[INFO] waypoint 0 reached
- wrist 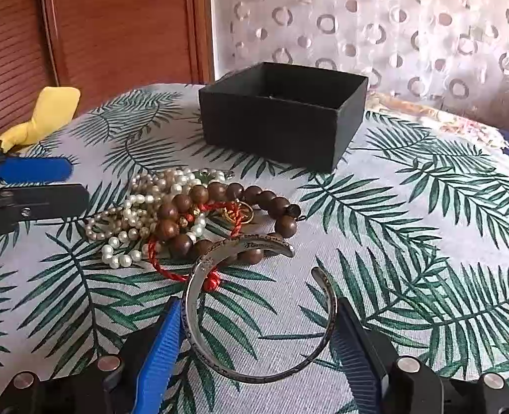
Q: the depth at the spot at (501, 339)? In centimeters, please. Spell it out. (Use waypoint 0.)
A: twelve centimetres
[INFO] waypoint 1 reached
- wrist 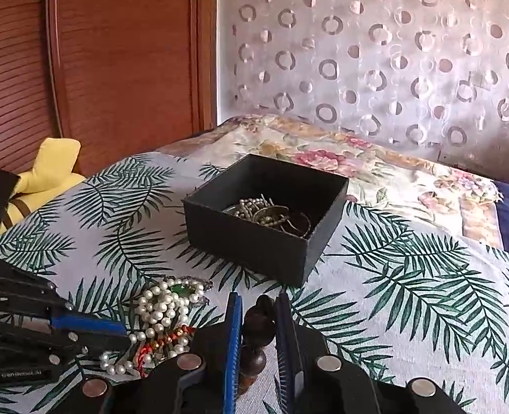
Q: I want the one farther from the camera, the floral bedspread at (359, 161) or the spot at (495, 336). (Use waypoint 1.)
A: the floral bedspread at (359, 161)
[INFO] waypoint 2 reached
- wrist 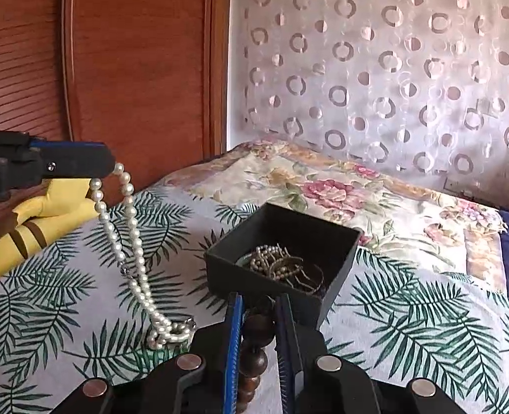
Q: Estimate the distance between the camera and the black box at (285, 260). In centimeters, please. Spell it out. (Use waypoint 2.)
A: thirty-four centimetres
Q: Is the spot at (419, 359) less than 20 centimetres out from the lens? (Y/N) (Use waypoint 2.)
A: N
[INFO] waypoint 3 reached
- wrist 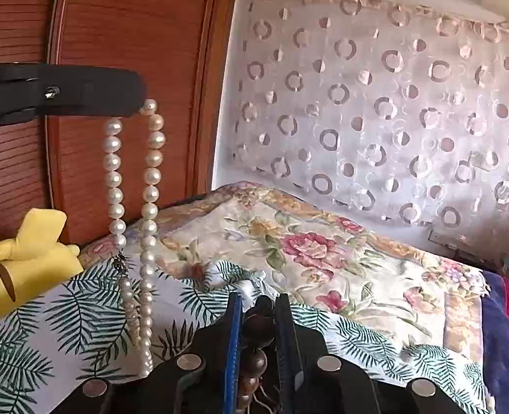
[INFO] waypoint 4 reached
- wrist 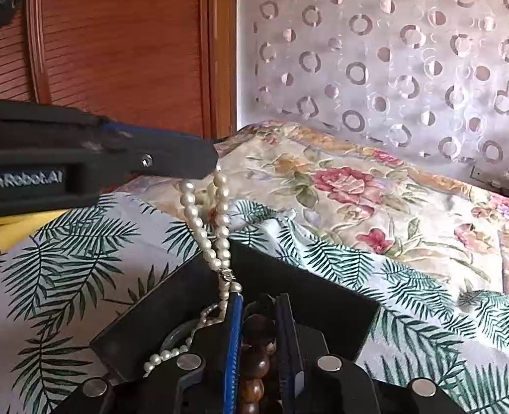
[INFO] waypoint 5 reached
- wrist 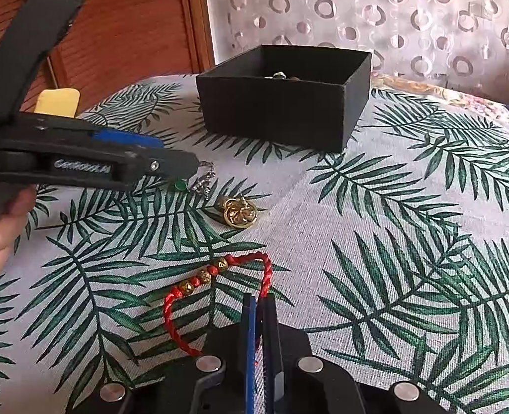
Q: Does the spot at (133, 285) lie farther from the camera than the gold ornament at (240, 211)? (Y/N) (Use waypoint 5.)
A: N
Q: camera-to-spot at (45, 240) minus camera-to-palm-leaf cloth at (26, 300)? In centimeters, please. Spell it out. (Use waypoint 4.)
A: eight centimetres
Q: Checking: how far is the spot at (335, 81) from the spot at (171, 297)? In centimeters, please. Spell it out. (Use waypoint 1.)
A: two hundred three centimetres
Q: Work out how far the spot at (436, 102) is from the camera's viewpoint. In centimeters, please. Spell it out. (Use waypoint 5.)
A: thirty centimetres
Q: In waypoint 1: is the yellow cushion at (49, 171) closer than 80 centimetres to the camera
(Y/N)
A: Y
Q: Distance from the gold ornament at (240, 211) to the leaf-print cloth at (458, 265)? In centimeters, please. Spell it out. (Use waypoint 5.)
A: thirteen centimetres
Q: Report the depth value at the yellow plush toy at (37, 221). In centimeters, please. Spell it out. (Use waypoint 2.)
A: fifty-nine centimetres
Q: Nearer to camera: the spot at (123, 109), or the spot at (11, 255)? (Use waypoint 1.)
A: the spot at (11, 255)
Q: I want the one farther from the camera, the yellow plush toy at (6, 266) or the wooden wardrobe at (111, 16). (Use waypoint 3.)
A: the wooden wardrobe
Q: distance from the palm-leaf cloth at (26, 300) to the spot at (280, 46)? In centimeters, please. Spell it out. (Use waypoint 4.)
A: two hundred nine centimetres
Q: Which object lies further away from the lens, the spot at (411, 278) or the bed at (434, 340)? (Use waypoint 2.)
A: the spot at (411, 278)
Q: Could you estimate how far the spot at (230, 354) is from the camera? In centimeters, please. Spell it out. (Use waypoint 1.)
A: eight centimetres
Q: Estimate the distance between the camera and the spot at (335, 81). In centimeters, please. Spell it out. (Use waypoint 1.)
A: one hundred ninety-three centimetres
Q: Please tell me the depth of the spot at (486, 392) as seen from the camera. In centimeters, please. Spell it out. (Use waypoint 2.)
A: nineteen centimetres
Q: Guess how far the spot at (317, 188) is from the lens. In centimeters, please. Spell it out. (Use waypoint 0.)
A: twenty-three centimetres
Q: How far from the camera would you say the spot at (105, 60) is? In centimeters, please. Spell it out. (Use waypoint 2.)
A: eighty-six centimetres
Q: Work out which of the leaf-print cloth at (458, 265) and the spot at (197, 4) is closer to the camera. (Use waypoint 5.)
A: the leaf-print cloth at (458, 265)
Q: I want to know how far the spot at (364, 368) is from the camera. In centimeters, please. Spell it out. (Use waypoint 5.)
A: eleven centimetres
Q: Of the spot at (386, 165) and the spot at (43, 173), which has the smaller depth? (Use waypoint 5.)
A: the spot at (43, 173)
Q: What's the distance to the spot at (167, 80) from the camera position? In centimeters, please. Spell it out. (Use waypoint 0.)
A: one hundred twenty-three centimetres
